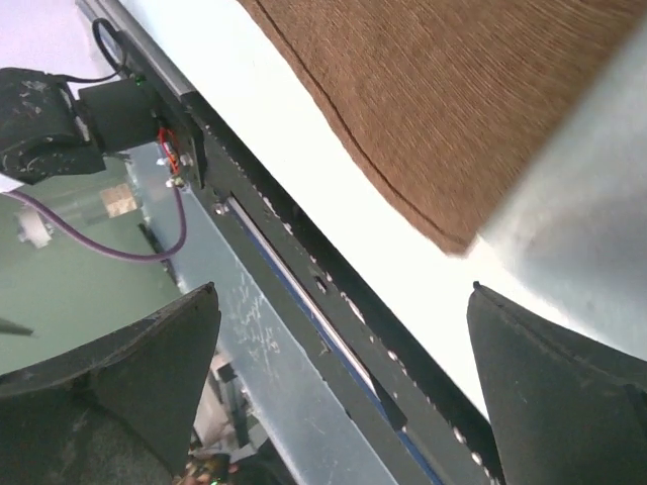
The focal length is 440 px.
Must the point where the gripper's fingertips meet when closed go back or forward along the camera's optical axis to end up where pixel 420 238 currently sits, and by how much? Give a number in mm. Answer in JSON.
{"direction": "forward", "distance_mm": 37}

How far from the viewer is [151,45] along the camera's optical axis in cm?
40.3

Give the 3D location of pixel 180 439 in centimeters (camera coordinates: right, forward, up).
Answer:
(-3.8, 11.7, -5.2)

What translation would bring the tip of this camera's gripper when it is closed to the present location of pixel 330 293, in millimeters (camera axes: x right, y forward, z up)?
(-2, 140, -17)

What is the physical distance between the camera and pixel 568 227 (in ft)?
0.408

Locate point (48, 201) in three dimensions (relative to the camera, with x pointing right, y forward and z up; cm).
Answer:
(-48.2, 78.6, 7.2)

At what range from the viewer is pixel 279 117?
0.250 meters

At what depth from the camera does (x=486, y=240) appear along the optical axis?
0.505 feet

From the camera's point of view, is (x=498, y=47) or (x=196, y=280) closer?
(x=498, y=47)

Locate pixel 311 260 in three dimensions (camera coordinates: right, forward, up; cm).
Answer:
(-0.7, 29.0, -1.2)

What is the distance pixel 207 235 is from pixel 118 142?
13.5cm

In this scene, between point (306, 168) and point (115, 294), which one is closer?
point (306, 168)

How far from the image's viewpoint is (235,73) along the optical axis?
0.276 meters

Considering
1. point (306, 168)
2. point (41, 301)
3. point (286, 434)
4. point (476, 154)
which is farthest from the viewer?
point (41, 301)

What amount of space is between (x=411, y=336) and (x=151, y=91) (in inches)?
13.10

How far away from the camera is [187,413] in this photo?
121mm

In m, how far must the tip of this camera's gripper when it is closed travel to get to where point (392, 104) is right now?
0.071

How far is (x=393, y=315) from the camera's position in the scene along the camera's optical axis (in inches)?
9.53

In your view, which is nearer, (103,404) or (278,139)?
(103,404)

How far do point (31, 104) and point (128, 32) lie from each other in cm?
12.3

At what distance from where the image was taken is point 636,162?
0.102 m

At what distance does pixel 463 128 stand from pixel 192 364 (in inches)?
4.27

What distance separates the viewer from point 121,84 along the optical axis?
0.414 meters

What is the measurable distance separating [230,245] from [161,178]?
247mm

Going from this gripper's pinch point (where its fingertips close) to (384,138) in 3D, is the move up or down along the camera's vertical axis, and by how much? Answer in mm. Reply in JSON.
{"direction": "up", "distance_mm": 58}

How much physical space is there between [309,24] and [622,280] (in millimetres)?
150

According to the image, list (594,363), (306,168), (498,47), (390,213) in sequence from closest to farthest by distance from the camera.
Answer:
1. (594,363)
2. (498,47)
3. (390,213)
4. (306,168)
